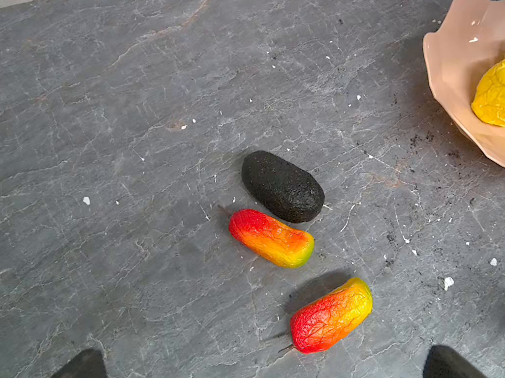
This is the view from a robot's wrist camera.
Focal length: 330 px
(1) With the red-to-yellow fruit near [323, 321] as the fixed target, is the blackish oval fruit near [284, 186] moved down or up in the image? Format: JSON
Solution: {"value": "down"}
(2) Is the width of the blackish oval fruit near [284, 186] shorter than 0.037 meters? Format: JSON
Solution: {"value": false}
